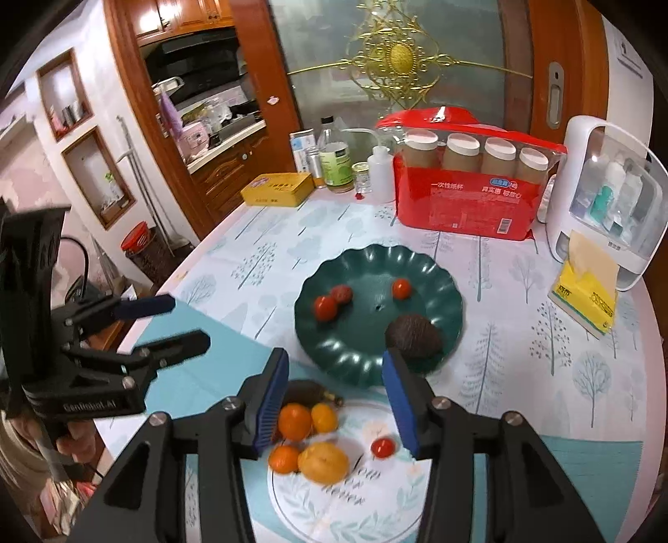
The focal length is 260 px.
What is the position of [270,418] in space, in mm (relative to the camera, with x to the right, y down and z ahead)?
(-23, 47, 80)

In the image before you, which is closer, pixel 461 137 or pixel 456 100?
pixel 461 137

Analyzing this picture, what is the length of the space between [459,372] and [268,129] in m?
0.798

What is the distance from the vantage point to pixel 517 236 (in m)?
0.404

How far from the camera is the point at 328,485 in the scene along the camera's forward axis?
9.14 inches

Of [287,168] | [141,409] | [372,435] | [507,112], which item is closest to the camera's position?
[141,409]

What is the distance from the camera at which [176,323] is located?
1.430 feet

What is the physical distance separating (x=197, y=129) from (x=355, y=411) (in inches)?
62.33

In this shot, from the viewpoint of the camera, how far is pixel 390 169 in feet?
1.635

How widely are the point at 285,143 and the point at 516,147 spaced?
620mm

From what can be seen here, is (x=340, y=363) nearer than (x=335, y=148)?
Yes

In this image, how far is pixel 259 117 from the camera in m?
1.560

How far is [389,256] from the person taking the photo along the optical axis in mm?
418

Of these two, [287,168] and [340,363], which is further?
[287,168]

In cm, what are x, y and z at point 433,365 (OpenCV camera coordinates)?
(12.0, 9.5, 28.4)

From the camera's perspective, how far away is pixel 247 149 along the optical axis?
1451 mm

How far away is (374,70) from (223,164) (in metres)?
1.204

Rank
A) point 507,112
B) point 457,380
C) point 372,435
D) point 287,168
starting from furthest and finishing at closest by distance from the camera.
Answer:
point 287,168 > point 507,112 > point 457,380 > point 372,435

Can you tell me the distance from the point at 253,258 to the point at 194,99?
1863 millimetres

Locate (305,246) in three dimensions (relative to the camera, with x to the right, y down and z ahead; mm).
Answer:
(-59, -82, 504)

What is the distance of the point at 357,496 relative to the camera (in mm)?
218

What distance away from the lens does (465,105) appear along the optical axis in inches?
16.19

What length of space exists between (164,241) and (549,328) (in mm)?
1692
